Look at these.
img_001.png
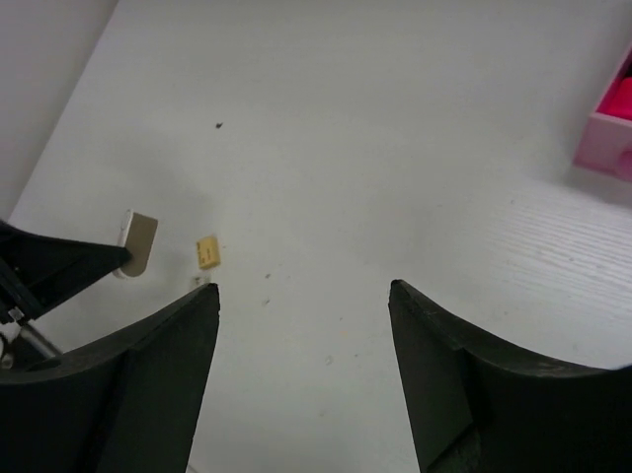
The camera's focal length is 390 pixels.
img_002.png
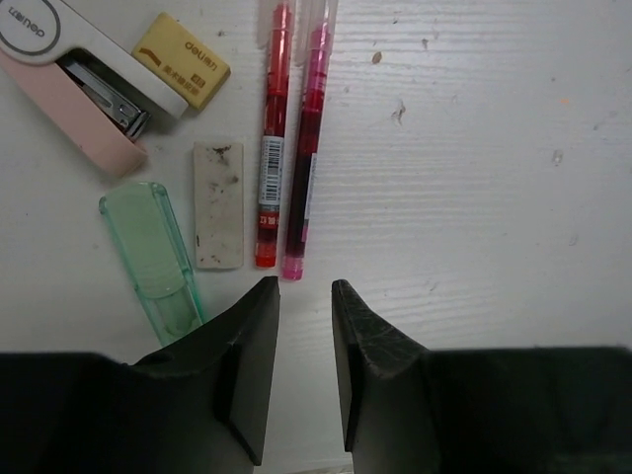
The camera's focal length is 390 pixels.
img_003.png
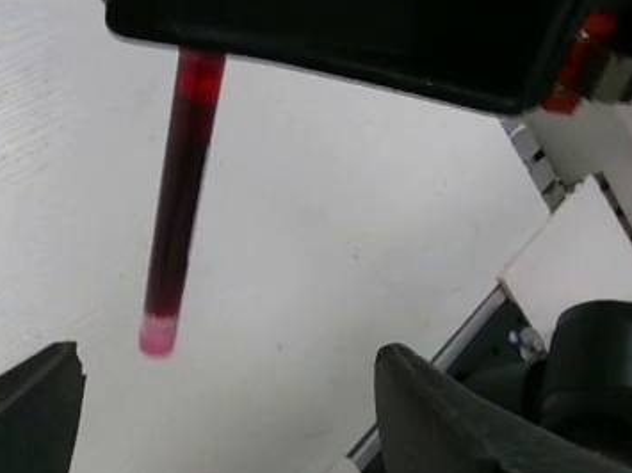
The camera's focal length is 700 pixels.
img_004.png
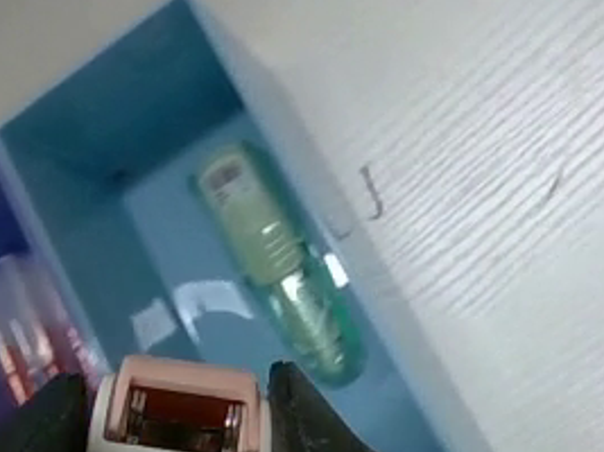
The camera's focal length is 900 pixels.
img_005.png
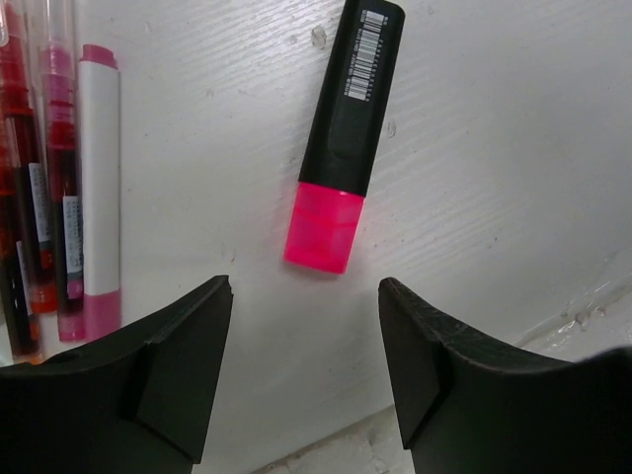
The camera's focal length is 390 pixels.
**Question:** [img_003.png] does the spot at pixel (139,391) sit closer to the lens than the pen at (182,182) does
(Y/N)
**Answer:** N

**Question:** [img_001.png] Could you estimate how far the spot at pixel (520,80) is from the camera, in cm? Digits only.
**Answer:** 34.8

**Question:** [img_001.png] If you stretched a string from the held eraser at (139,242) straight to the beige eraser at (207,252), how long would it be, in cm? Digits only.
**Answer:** 9.0

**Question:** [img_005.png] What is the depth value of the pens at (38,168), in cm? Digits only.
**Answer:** 14.4

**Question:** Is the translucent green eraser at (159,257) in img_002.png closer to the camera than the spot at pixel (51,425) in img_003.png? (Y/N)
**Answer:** N

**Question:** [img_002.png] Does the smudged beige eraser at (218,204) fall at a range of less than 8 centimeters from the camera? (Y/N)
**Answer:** N

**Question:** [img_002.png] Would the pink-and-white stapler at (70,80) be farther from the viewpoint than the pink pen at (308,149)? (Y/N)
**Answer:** N

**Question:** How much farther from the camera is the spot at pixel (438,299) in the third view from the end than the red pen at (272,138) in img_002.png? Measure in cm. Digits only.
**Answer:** 31.5

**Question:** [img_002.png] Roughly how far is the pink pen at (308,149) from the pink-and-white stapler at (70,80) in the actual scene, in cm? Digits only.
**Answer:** 9.3

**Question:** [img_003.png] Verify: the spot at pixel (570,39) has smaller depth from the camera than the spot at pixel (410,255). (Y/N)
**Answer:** Y

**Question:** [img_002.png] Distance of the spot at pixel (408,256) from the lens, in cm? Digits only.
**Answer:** 19.3

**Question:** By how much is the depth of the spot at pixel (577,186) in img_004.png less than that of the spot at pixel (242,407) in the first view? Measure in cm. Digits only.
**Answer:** 9.8

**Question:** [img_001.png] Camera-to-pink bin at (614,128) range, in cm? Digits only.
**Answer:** 24.6

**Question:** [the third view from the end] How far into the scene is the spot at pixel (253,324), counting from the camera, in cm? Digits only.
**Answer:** 38.0

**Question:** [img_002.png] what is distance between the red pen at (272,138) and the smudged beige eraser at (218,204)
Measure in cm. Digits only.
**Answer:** 3.7

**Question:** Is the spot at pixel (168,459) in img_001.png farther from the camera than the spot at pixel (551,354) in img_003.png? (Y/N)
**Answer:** N

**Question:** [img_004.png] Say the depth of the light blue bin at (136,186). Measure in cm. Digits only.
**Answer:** 31.8

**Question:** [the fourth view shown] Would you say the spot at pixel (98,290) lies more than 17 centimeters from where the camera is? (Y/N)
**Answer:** Y

